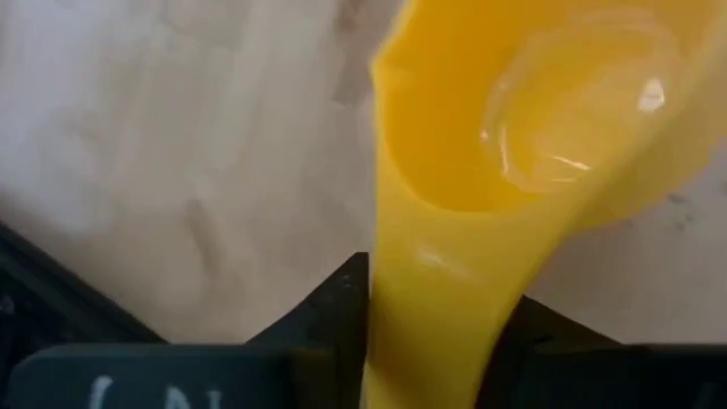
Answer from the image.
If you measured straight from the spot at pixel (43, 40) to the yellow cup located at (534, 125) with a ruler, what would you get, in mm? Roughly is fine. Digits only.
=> 226
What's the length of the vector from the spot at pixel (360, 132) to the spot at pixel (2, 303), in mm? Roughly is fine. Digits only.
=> 179
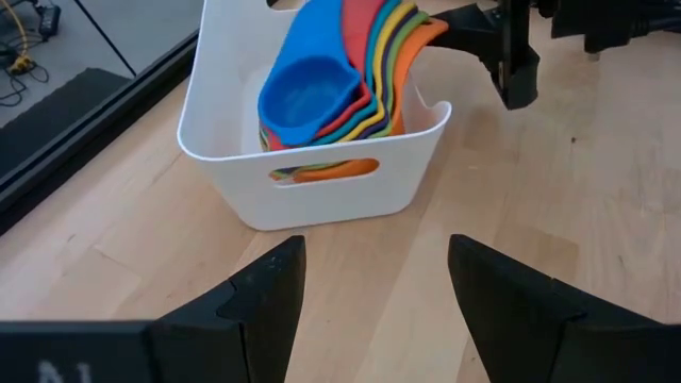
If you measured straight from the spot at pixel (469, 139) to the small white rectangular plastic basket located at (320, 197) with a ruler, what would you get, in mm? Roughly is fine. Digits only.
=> 135
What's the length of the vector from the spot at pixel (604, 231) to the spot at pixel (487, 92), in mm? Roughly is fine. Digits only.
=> 144
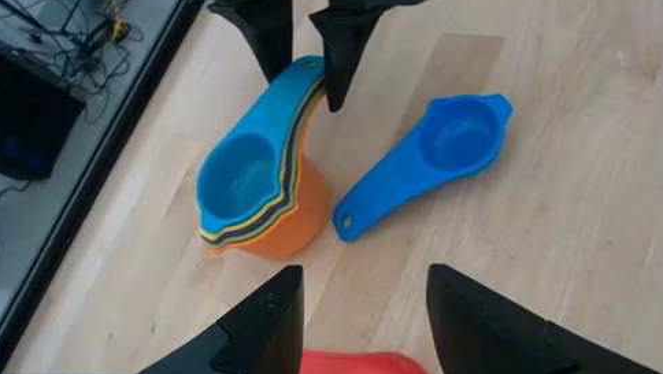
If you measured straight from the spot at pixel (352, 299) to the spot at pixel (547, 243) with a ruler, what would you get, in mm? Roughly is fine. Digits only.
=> 121
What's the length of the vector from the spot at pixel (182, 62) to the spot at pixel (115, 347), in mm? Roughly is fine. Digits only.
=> 295
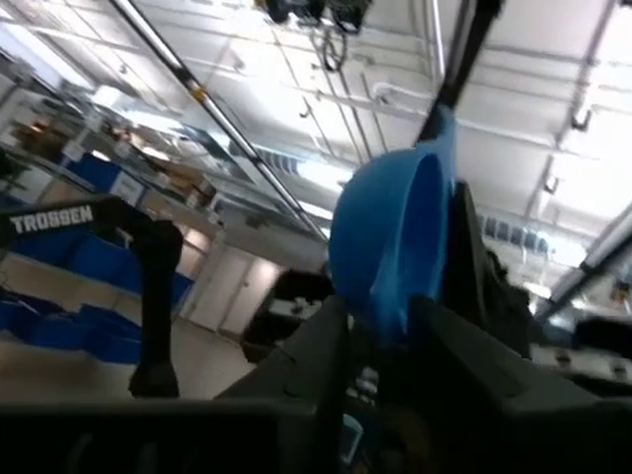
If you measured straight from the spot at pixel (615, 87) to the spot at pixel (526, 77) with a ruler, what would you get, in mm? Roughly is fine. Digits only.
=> 436
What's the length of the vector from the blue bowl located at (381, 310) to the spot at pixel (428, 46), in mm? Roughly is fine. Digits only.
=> 2636
